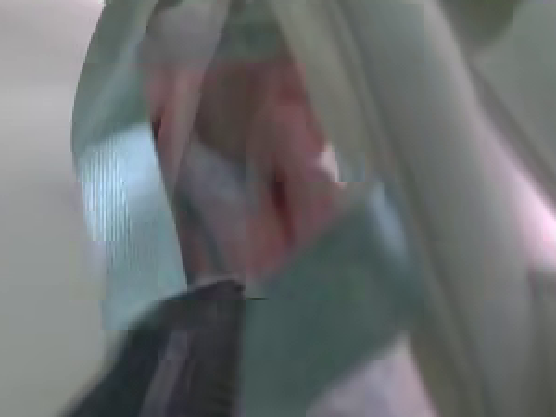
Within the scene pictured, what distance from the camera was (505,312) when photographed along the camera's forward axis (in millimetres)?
93

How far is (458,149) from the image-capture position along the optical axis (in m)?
0.10

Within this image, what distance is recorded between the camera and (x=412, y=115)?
107mm

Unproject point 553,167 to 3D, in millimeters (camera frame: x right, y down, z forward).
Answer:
(48, -7, 124)

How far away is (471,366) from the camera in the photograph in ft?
0.29

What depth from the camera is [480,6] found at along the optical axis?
0.498 ft

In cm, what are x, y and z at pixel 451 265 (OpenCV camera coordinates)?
(2.3, 0.8, 9.6)

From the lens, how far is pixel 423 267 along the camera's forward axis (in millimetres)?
97

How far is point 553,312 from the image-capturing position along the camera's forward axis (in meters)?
0.10

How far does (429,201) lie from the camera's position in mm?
101
